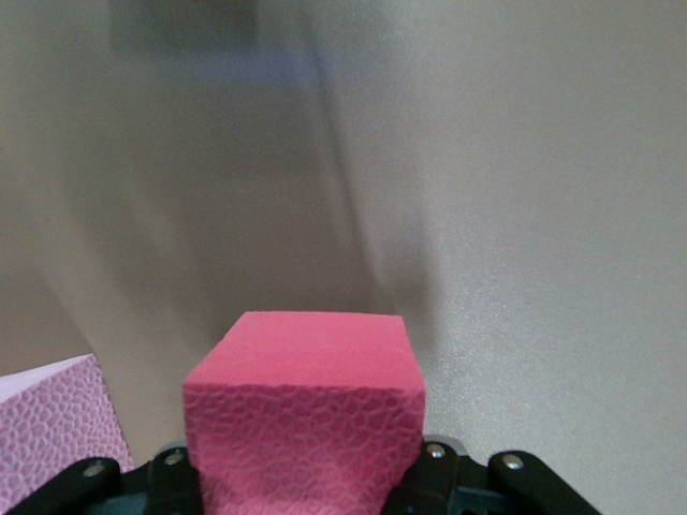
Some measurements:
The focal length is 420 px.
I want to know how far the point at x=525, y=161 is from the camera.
approx. 6.4 in
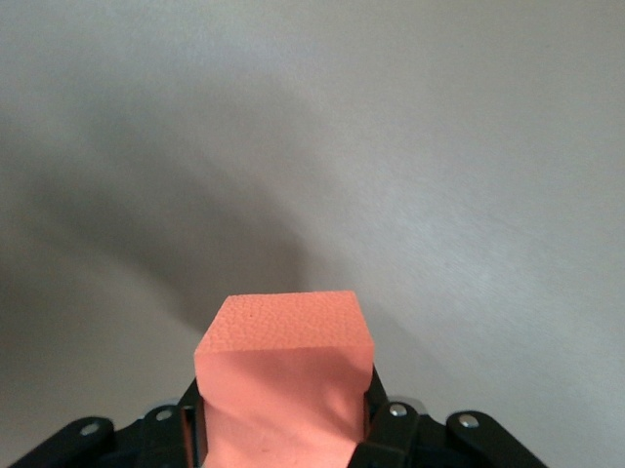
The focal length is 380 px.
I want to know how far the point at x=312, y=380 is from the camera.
approx. 4.9 in
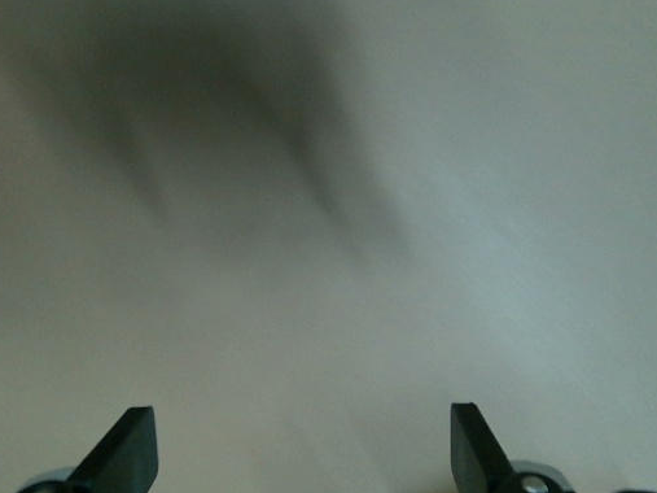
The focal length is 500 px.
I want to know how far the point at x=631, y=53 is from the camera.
approx. 9.8 in
